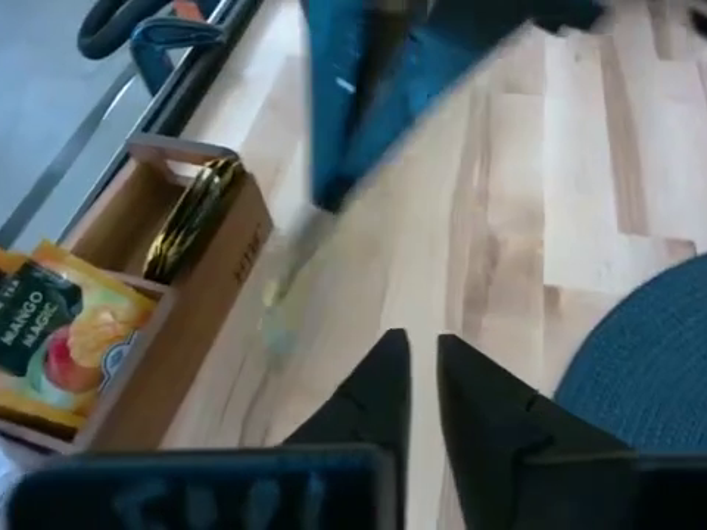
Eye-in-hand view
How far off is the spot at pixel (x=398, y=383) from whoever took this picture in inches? It's roughly 3.1 in from the lens.
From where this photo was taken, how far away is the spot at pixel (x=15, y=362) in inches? Approximately 7.8 in.
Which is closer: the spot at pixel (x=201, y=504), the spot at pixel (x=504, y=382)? the spot at pixel (x=201, y=504)
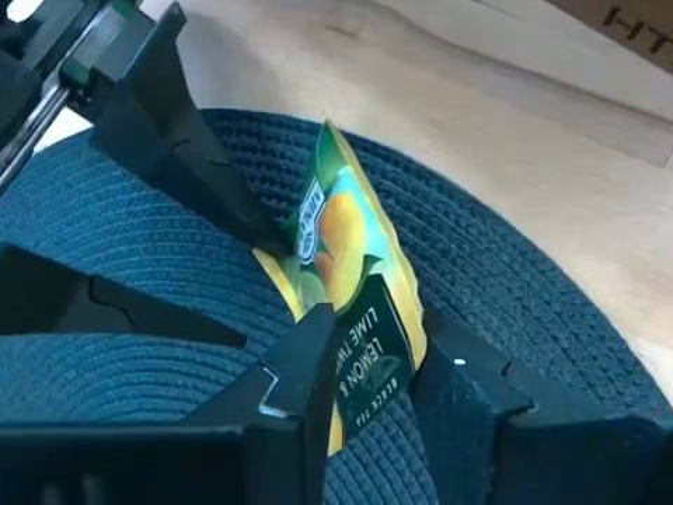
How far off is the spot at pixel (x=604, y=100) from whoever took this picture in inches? It's roughly 5.1 in from the lens.
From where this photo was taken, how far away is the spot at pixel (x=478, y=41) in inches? Approximately 5.5 in.
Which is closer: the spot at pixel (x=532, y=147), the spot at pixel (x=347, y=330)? the spot at pixel (x=347, y=330)
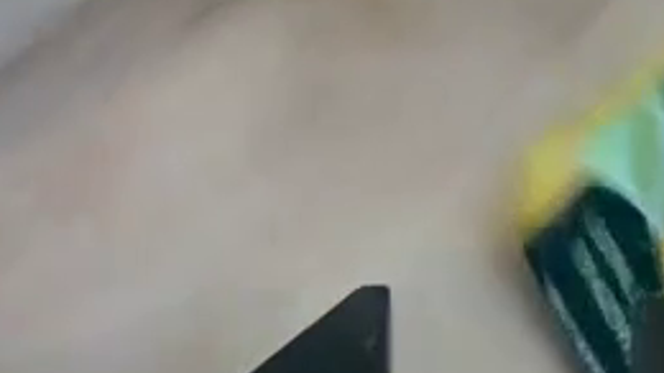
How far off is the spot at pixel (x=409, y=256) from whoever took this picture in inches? It's roughly 5.4 in from the lens.
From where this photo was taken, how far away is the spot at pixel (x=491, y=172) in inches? Approximately 5.8 in.
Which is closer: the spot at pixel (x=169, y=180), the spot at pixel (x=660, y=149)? the spot at pixel (x=169, y=180)
